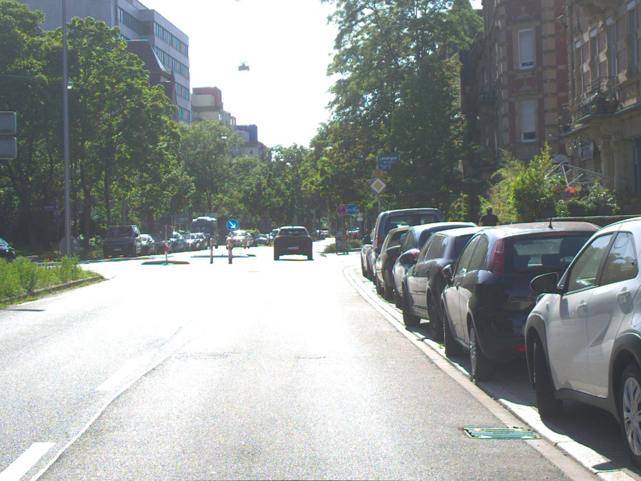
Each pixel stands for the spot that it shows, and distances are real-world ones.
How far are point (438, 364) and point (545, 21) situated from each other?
53672 mm

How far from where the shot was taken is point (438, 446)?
9.75 meters

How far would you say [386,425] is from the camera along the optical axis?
35.0 ft

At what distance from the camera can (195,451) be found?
9.35m

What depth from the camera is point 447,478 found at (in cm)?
855

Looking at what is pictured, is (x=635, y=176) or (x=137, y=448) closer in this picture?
(x=137, y=448)

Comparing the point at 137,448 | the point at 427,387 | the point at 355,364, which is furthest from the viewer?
the point at 355,364

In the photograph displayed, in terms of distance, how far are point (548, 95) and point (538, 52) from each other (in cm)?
233

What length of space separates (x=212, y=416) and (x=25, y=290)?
16.8 meters

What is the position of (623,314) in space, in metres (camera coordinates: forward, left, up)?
(8.76, -1.92, -0.47)

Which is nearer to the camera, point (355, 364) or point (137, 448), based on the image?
point (137, 448)

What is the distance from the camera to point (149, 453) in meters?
9.44

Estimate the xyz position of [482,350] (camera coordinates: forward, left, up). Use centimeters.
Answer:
(1332, -156, -106)

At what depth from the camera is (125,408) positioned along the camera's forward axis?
11358 mm

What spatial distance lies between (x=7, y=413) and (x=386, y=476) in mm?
3862

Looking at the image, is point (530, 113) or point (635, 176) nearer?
point (635, 176)

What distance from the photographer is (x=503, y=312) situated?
1269cm

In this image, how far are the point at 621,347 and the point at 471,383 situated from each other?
16.6 feet

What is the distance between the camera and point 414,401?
12174 millimetres

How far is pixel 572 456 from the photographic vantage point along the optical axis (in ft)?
30.6

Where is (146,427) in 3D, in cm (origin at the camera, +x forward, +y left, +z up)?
(1032, 131, -140)

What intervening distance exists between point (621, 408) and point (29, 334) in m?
12.0

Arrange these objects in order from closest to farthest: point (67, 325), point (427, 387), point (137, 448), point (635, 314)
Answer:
point (635, 314), point (137, 448), point (427, 387), point (67, 325)
